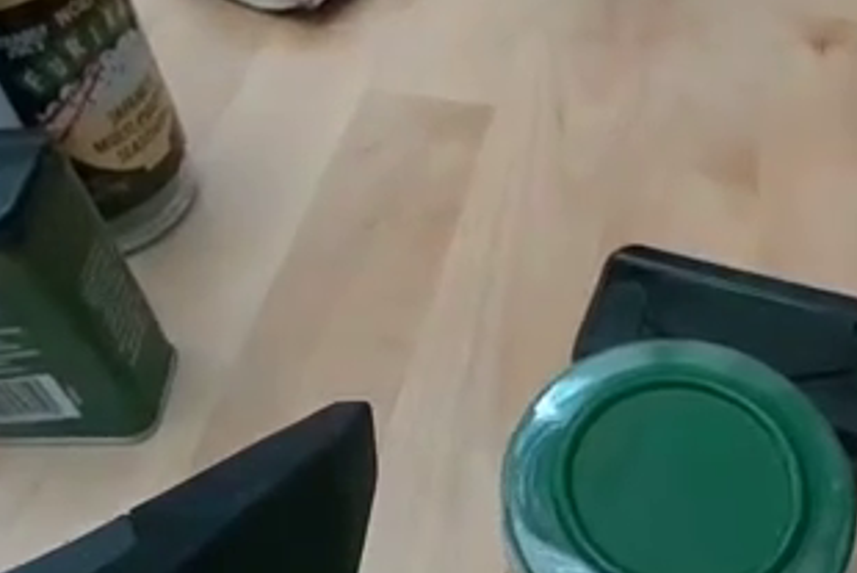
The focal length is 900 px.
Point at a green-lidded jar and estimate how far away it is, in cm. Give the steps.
Location: (675, 477)
Edge pixels: (504, 517), (855, 517)
Size in the image = 855 − 504 = 351 px
Real size ≈ 4.3 cm
Distance from the camera = focal length × real size ÷ size in the image = 900 × 4.3 ÷ 351 = 11.0 cm
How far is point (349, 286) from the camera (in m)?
0.269
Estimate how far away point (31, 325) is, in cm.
19.6
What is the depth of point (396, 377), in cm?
24.8
